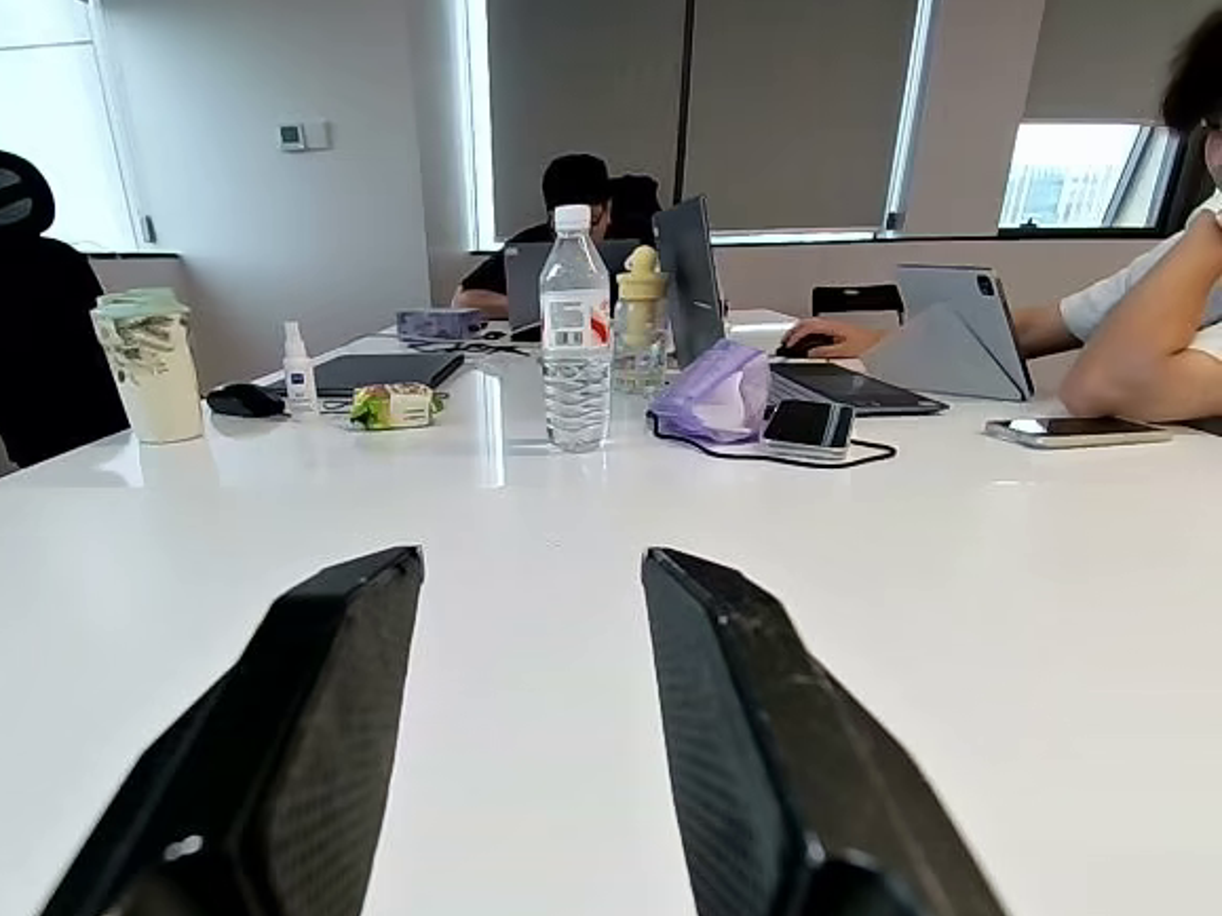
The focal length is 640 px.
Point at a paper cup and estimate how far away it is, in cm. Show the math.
Position in the image: (150, 364)
Endpoints: (136, 289), (158, 443)
Span in the image = sqrt((158 - 136)^2 + (443 - 289)^2) = 156 px
Real span: about 15.5 cm
Distance from the camera = focal length * real span / span in the image = 640 * 15.5 / 156 = 63.6 cm
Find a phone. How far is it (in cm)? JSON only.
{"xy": [1058, 431], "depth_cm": 60.6}
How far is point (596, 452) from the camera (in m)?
0.633
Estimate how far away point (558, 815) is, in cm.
22.6
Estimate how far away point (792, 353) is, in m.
1.055
